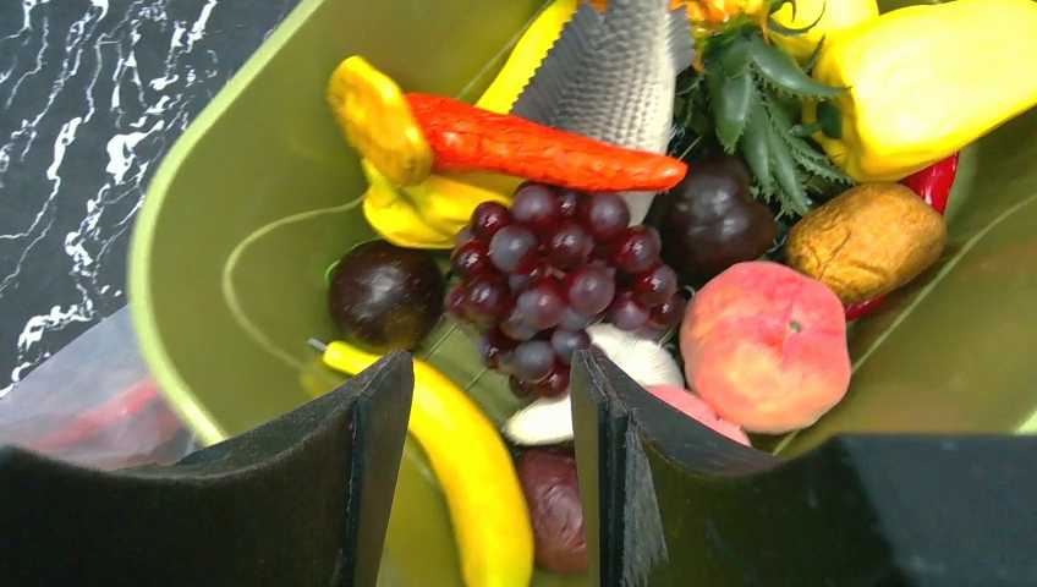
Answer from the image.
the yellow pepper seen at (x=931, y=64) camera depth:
8.6 inches.
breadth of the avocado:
2.4 inches.
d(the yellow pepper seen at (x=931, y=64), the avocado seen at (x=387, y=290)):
10.4 inches.
